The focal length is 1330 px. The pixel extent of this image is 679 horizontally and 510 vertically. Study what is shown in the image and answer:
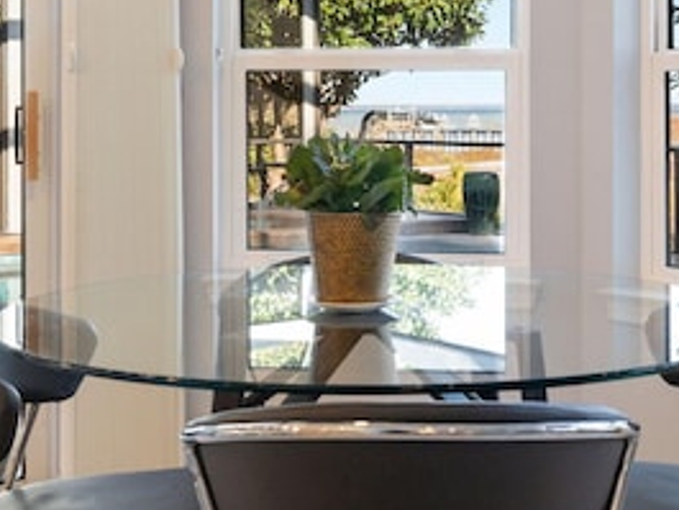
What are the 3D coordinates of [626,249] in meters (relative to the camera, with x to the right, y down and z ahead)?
(0.81, -0.01, 3.73)

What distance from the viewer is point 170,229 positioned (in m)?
3.93

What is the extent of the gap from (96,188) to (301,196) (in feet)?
4.95

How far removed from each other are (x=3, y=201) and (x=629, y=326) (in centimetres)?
224

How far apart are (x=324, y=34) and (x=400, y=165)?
5.28ft

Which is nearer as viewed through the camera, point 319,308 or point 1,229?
point 319,308

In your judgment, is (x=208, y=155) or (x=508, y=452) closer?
(x=508, y=452)

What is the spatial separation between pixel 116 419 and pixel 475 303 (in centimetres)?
169

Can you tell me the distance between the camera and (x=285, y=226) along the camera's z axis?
4058 mm

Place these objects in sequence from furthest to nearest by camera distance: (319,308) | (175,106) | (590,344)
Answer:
1. (175,106)
2. (319,308)
3. (590,344)

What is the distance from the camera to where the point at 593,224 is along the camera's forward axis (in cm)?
374

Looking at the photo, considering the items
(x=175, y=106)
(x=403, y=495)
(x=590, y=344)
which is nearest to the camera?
(x=403, y=495)

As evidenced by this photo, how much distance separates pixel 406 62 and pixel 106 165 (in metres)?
0.92

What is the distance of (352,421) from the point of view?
59.7 inches

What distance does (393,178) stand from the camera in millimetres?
2430

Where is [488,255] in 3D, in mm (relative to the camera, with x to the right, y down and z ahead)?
(436, -1, 3898)

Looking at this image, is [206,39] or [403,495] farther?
[206,39]

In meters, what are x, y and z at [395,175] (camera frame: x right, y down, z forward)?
(0.10, -0.15, 2.43)

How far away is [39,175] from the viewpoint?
3921 mm

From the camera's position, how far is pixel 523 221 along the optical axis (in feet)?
12.5

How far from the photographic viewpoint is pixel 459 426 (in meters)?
1.51

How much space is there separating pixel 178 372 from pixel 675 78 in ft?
7.26

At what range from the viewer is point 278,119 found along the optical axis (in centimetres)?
403
